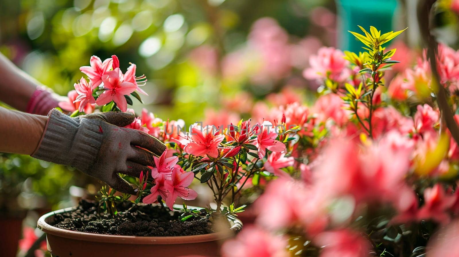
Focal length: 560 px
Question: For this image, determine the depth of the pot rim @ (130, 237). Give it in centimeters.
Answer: Roughly 77.9cm.

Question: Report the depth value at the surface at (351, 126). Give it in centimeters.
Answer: Roughly 108.3cm.

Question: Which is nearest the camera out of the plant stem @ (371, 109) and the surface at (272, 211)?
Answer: The surface at (272, 211).

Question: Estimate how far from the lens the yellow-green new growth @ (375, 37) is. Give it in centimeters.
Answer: Roughly 88.4cm.

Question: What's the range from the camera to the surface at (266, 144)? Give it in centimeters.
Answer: Roughly 84.1cm.

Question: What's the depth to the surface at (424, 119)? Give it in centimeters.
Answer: Roughly 92.2cm.

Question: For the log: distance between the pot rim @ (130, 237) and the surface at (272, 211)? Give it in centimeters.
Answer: Roughly 25.4cm.

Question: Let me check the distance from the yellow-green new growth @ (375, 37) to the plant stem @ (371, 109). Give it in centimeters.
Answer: Roughly 13.0cm.

